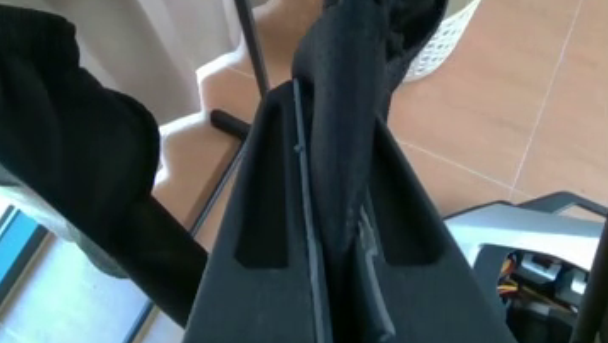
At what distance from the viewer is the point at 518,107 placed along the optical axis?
1460 millimetres

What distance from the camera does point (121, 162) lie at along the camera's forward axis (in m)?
0.39

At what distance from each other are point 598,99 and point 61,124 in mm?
1447

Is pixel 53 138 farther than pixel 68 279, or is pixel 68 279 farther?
pixel 68 279

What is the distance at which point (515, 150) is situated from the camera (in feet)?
4.67

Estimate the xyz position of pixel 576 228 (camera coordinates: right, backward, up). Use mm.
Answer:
(499, -1041, -102)

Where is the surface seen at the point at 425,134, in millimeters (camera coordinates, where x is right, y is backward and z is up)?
(314, -1444, 98)

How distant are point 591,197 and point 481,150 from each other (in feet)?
0.91

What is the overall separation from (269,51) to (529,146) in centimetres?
73.0

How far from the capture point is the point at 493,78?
58.64 inches

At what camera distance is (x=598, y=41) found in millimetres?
1506

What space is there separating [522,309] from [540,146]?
499 mm

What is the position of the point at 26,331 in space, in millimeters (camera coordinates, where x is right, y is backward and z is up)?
(-677, -1329, -390)

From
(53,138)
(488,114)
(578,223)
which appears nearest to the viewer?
(53,138)

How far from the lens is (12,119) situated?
0.31m

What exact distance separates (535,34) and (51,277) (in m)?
1.44

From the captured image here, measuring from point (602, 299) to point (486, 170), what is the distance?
0.94m

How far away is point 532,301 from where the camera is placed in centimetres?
111.2

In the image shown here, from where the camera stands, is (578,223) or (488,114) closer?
(578,223)

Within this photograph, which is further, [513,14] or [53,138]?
[513,14]

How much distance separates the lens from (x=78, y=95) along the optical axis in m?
0.38

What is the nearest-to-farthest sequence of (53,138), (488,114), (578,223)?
(53,138) < (578,223) < (488,114)

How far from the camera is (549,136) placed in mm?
1428
